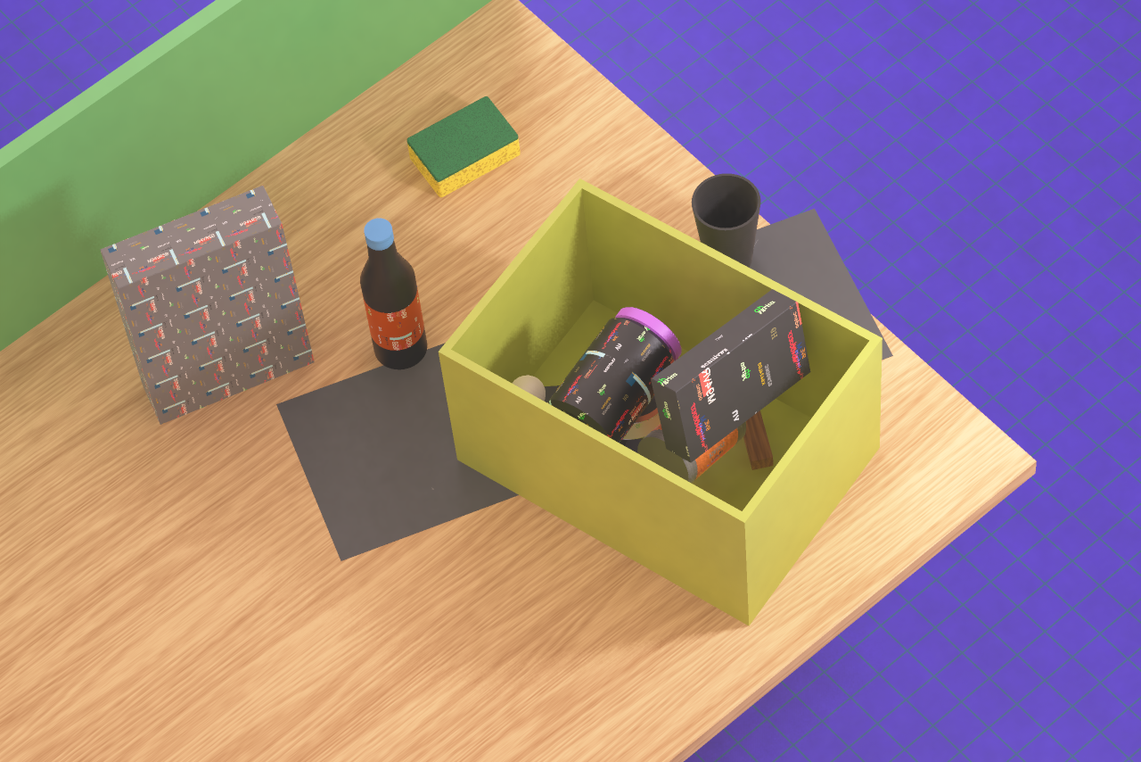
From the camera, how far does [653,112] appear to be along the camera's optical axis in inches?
189.46

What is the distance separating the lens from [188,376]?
12.504ft

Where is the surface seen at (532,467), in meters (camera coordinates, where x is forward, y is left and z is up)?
(3.708, 0.040, -0.092)

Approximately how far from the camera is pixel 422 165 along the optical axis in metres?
3.996

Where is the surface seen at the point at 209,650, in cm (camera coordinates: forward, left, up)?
(370.8, 38.4, -28.6)

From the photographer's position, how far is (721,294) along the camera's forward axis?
371.9cm

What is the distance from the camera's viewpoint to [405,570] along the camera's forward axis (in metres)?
3.745

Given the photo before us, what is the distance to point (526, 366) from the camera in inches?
150.81

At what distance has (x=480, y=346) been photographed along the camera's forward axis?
12.111ft

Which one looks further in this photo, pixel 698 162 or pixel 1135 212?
pixel 1135 212

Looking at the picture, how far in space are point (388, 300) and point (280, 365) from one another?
0.584 ft

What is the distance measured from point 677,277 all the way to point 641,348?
0.138m

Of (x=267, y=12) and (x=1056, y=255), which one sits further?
(x=1056, y=255)

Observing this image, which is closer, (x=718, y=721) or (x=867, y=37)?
(x=718, y=721)

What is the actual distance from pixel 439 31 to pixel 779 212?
762 millimetres

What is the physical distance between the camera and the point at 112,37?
4942 mm

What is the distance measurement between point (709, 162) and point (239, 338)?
1141 mm
